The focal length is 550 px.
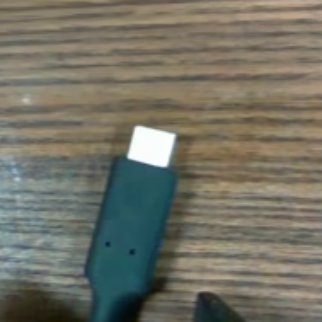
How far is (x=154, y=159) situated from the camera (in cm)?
10.5

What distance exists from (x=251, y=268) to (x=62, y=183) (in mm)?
38

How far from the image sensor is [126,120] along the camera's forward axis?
10.8 cm

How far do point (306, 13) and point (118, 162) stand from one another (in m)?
0.045

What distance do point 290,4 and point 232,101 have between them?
0.85 inches

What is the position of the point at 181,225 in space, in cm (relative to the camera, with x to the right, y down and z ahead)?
(0.3, 1.2, 10.5)

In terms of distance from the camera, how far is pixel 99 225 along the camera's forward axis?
0.102 metres

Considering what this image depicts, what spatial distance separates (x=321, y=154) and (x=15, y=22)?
0.211ft

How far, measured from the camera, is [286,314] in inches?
4.07

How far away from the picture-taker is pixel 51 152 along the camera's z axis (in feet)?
0.354

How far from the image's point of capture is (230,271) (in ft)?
0.343

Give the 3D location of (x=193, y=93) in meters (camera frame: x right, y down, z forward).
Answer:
(0.006, -0.013, 0.107)

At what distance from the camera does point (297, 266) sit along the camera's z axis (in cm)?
10.4

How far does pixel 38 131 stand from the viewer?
10.8cm

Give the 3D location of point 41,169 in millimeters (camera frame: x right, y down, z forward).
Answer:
(-24, 2, 108)

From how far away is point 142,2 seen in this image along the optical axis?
0.109 meters

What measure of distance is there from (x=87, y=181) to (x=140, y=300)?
24 millimetres
